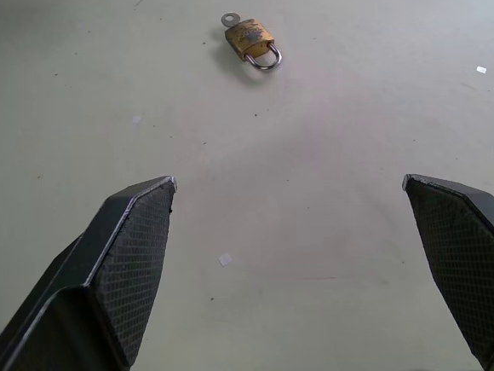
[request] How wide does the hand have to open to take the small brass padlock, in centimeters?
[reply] 2.4 centimeters
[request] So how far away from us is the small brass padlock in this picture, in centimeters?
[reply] 20.9 centimeters
